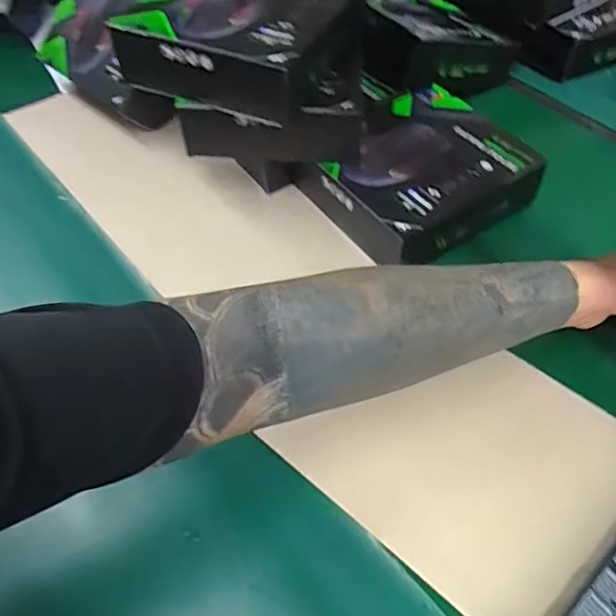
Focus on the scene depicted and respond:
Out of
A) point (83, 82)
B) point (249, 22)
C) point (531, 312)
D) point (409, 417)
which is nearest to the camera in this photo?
point (531, 312)

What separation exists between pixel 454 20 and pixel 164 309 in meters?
0.56

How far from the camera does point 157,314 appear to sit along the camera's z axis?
28.2 cm

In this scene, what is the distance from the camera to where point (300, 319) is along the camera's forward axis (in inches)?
11.92

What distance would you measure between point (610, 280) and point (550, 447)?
127 millimetres

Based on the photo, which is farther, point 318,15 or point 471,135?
point 471,135

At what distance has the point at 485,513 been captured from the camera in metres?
0.39

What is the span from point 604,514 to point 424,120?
38.3cm

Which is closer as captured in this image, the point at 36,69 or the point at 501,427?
the point at 501,427

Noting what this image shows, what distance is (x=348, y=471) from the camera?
1.276ft

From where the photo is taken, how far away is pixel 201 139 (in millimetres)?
508

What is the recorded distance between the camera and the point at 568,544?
37.8 centimetres

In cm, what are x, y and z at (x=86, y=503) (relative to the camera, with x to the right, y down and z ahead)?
(-14.3, 12.8, 39.2)

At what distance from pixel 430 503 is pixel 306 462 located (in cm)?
9.0

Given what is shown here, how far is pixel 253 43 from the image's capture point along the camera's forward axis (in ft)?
1.46

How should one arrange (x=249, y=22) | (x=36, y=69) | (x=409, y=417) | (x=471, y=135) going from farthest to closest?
(x=36, y=69), (x=471, y=135), (x=249, y=22), (x=409, y=417)

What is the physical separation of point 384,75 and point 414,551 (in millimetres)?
454

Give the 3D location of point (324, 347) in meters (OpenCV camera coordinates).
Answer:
(0.010, 0.021, 0.314)

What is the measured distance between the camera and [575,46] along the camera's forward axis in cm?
64.7

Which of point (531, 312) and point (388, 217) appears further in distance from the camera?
point (388, 217)

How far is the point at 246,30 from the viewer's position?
0.45 metres

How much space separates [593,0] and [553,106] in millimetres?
152

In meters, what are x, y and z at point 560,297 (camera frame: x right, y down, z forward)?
(0.169, -0.007, 0.374)
